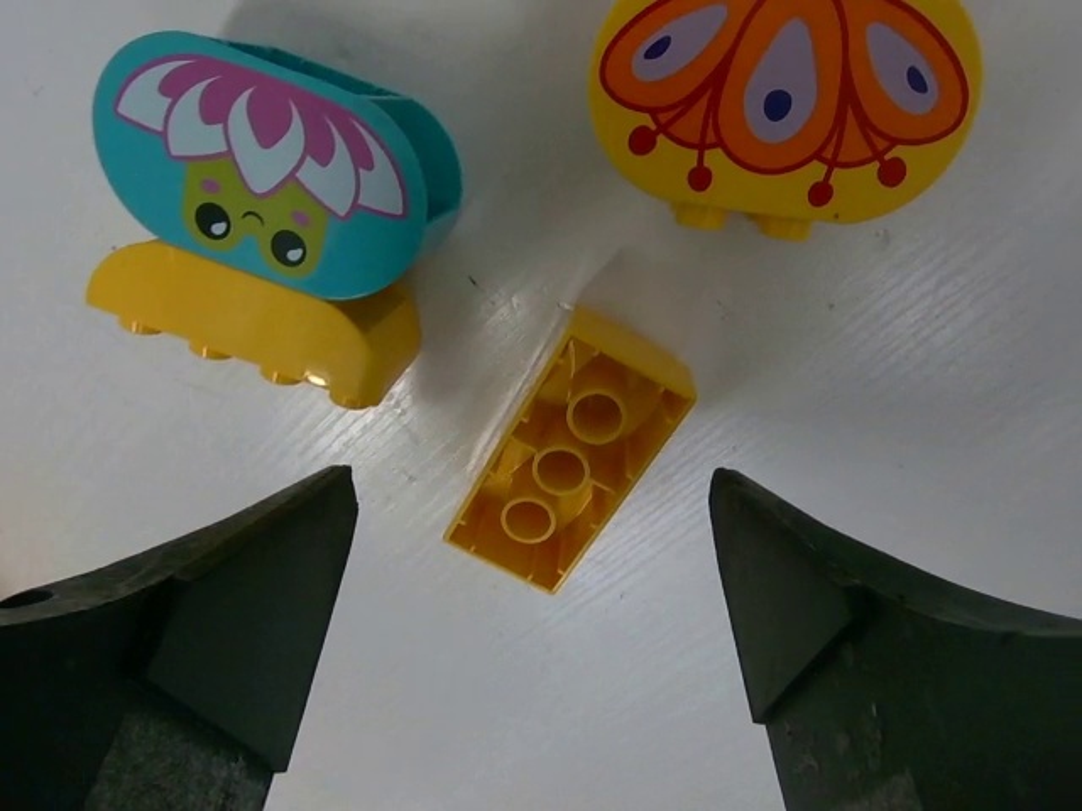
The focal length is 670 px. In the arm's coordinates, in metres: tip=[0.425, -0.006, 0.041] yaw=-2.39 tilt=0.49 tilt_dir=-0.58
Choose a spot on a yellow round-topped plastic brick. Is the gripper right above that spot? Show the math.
Yellow round-topped plastic brick: pixel (790, 114)
Where the gripper would land: (533, 476)
Offset right in the picture ≈ 0.045 m
Offset up in the picture ≈ 0.077 m
Picture right, in the arm's axes = (cos(yaw), sin(yaw)) = (cos(-2.39), sin(-2.39)) = (-0.731, -0.683)
Picture up, in the arm's axes = (-sin(yaw), cos(yaw)) = (0.683, -0.731)
Move = offset right × picture right + offset up × picture up = 0.045 × (-0.731, -0.683) + 0.077 × (0.683, -0.731) = (0.020, -0.087) m
Target = tip + move = (0.425, -0.006) + (0.020, -0.087) = (0.445, -0.093) m
Length of the move = √(0.020² + (-0.087)²) = 0.089 m
Lined up (within 0.02 m)? 0.089 ≥ 0.02, so no
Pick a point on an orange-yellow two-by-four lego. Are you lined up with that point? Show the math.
Orange-yellow two-by-four lego: pixel (611, 397)
Where the gripper would land: (533, 476)
Offset right in the picture ≈ 0.016 m
Offset up in the picture ≈ 0.020 m
Picture right, in the arm's axes = (cos(yaw), sin(yaw)) = (cos(-2.39), sin(-2.39)) = (-0.731, -0.683)
Picture up, in the arm's axes = (-sin(yaw), cos(yaw)) = (0.683, -0.731)
Move = offset right × picture right + offset up × picture up = 0.016 × (-0.731, -0.683) + 0.020 × (0.683, -0.731) = (0.002, -0.026) m
Target = tip + move = (0.425, -0.006) + (0.002, -0.026) = (0.427, -0.032) m
Length of the move = √(0.002² + (-0.026)²) = 0.026 m
Lined up (within 0.02 m)? 0.026 ≥ 0.02, so no
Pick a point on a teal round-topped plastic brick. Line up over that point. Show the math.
Teal round-topped plastic brick: pixel (264, 161)
Where the gripper would land: (533, 476)
Offset right in the picture ≈ -0.046 m
Offset up in the picture ≈ 0.069 m
Picture right, in the arm's axes = (cos(yaw), sin(yaw)) = (cos(-2.39), sin(-2.39)) = (-0.731, -0.683)
Picture up, in the arm's axes = (-sin(yaw), cos(yaw)) = (0.683, -0.731)
Move = offset right × picture right + offset up × picture up = -0.046 × (-0.731, -0.683) + 0.069 × (0.683, -0.731) = (0.081, -0.019) m
Target = tip + move = (0.425, -0.006) + (0.081, -0.019) = (0.506, -0.025) m
Length of the move = √(0.081² + (-0.019)²) = 0.083 m
Lined up before moving (within 0.02 m)? 0.083 ≥ 0.02, so no
